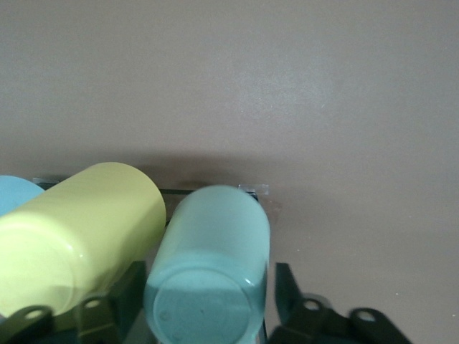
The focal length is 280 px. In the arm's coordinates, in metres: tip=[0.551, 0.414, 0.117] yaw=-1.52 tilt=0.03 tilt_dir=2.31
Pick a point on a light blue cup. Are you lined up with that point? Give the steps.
Light blue cup: at (206, 286)
Spot straight below the gripper: (213, 274)
Gap right in the picture ≈ 0.000 m
Gap up in the picture ≈ 0.015 m, after correcting for the viewing angle (in raw pixels, the point is below the landing spot)
Picture right, in the arm's axes = (cos(yaw), sin(yaw)) = (cos(-1.52), sin(-1.52)) = (0.051, -0.999)
Picture up, in the arm's axes = (-sin(yaw), cos(yaw)) = (0.999, 0.051)
Move = gap right · picture right + gap up · picture up = 0.000 · (0.051, -0.999) + 0.015 · (0.999, 0.051) = (0.015, 0.001) m
Target = tip + move = (0.551, 0.414) + (0.015, 0.001) = (0.566, 0.415) m
Length of the move = √(0.015² + 0.001²) = 0.015 m
Lined up (within 0.02 m)? 0.015 < 0.02, so yes
